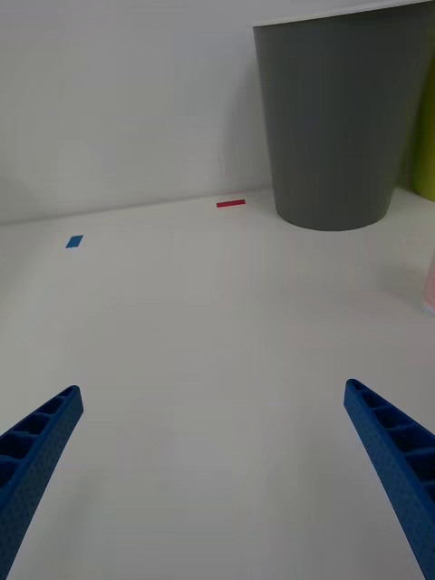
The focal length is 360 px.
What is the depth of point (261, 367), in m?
0.288
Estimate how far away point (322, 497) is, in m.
0.199
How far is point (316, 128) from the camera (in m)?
0.387
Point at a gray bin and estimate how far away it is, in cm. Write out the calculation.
Location: (339, 117)
Opposite edges: (343, 14), (369, 224)
Size in pixels = sqrt((369 - 343)**2 + (224 - 14)**2) = 212 px
True size ~ 23.3 cm
Distance from the camera = focal length * true size / size in pixels = 360 * 23.3 / 212 = 39.6 cm
